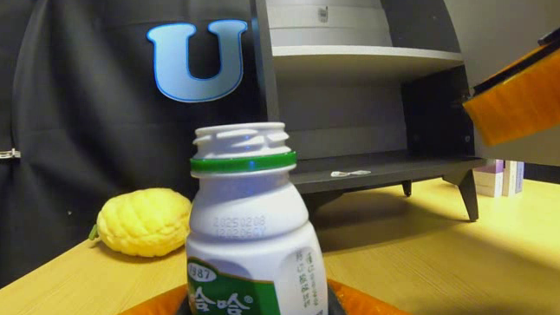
Question: i need the depth for the surface at 425,127
(in centimeters) Reply in plain English.
Answer: Judging by eye, the surface at 425,127 is 56.6 centimeters from the camera.

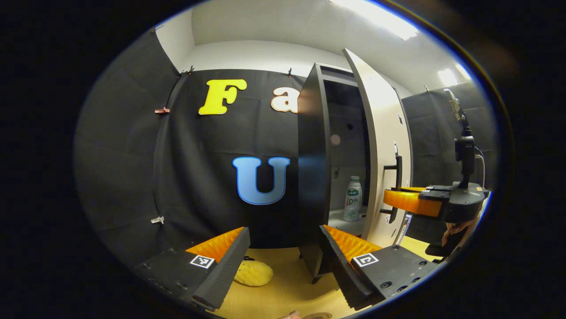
Question: i need the depth for the surface at 268,64
(in centimeters) Reply in plain English.
Answer: Judging by eye, the surface at 268,64 is 80.2 centimeters from the camera.

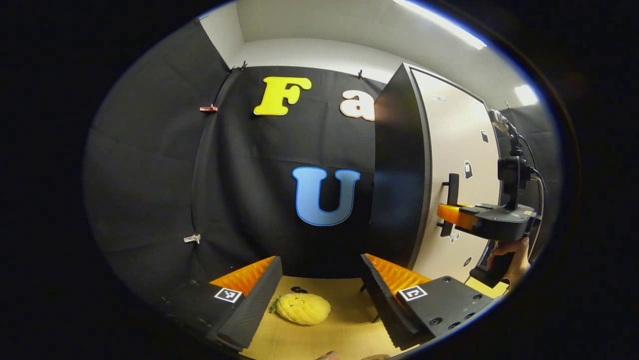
Question: i need the depth for the surface at 326,67
(in centimeters) Reply in plain English.
Answer: Judging by eye, the surface at 326,67 is 80.3 centimeters from the camera.

